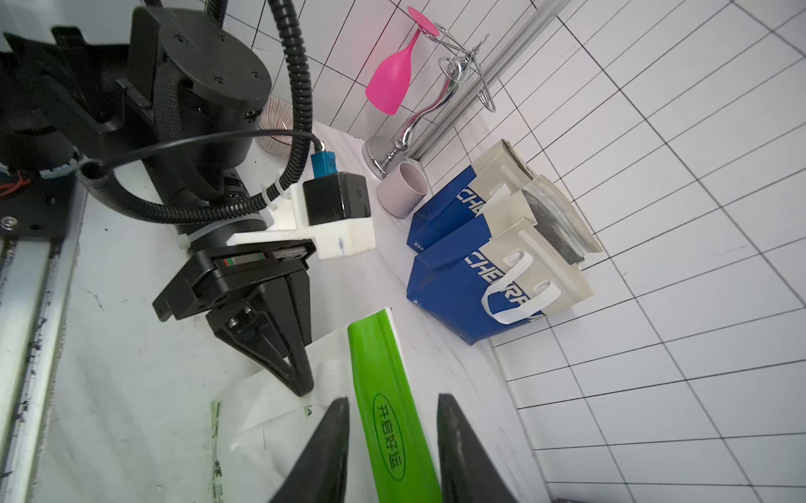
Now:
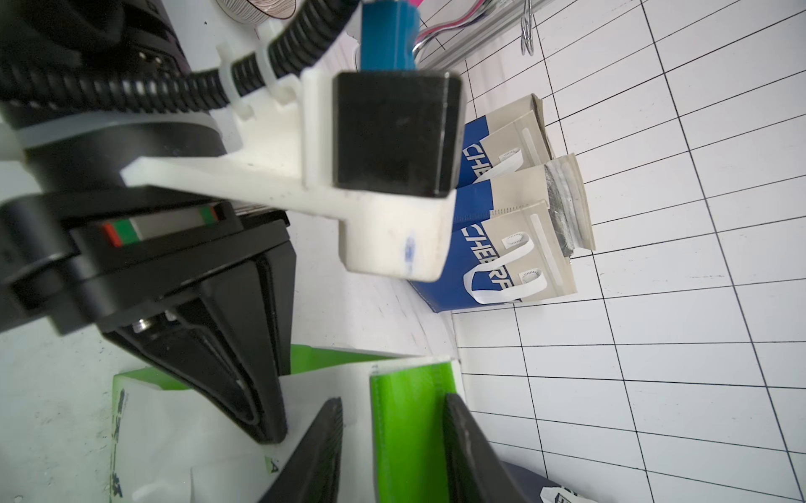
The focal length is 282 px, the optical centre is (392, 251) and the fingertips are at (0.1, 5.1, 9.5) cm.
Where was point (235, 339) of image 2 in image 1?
[278, 318]
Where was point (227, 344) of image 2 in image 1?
[274, 320]
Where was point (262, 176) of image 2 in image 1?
[281, 230]
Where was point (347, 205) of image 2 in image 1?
[312, 231]
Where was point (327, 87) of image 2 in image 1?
[300, 189]
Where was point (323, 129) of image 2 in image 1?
[296, 203]
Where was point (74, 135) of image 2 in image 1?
[208, 232]
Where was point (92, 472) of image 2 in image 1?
[201, 473]
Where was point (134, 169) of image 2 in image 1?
[231, 239]
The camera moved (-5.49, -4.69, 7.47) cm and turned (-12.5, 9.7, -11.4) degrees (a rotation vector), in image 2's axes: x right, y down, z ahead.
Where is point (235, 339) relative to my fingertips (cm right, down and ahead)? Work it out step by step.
Same point in image 1: (278, 318)
Lens distortion: small
With the camera's turn undone = (278, 318) rotated by (12.5, -9.7, 11.4) degrees = (215, 228)
Parallax in y = 228 - 339 = -111 px
Pixels from centre = 228 - 251 = -23 px
Depth = (focal length × move down - pixels from centre × move ahead) / parallax = (282 × (-4.69) - (-23) × 7.47) / (-111) = (-1322.58 - (-171.81)) / (-111) = -1150.77 / (-111) = 10.4 cm
Right of the camera ≈ -5.8 cm
Down from the camera ≈ 3.0 cm
From the fingertips = (right, down, depth) - fingertips = (-5.8, 3.0, 10.4) - (0.1, 5.1, 9.5) = (-5.9, -2.1, 0.9) cm
Between the fingers? no
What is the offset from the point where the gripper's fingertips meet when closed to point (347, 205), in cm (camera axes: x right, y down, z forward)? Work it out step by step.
Same point in image 1: (312, 231)
Lens distortion: small
With the camera's turn undone = (312, 231) rotated by (12.5, -9.7, 11.4) degrees = (265, 141)
Parallax in x = 265 - 347 = -82 px
Pixels from centre = 265 - 392 = -127 px
Depth = (focal length × move right - pixels from centre × move ahead) / parallax = (282 × (-5.49) - (-127) × 7.47) / (-82) = (-1548.18 - (-948.69)) / (-82) = -599.49 / (-82) = 7.3 cm
Right of the camera = (x - centre x) × depth / focal length = (347 - 392) × 7.3 / 282 = -1.2 cm
Down from the camera = (y - centre y) × depth / focal length = (205 - 251) × 7.3 / 282 = -1.2 cm
From the fingertips = (right, down, depth) - fingertips = (-1.2, -1.2, 7.3) - (0.1, 5.1, 9.5) = (-1.3, -6.3, -2.2) cm
Between the fingers? no
